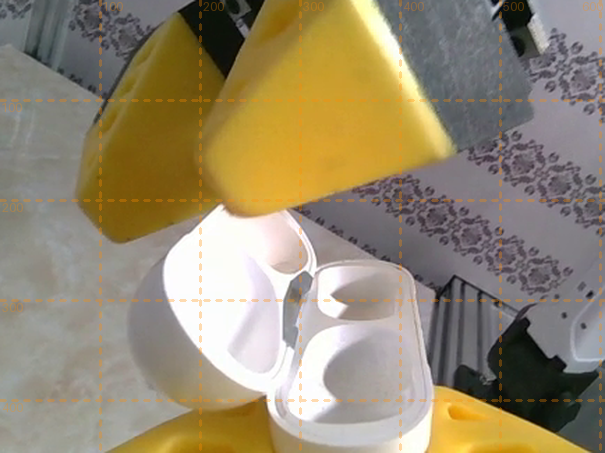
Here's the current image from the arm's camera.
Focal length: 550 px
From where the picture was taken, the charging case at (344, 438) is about 6cm away.
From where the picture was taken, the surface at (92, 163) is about 13cm away.
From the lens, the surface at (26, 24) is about 84cm away.
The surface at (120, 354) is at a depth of 47cm.
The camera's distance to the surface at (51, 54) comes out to 88cm.
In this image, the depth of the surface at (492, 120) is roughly 10cm.
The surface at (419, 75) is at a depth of 9cm.
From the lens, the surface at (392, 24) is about 8cm away.
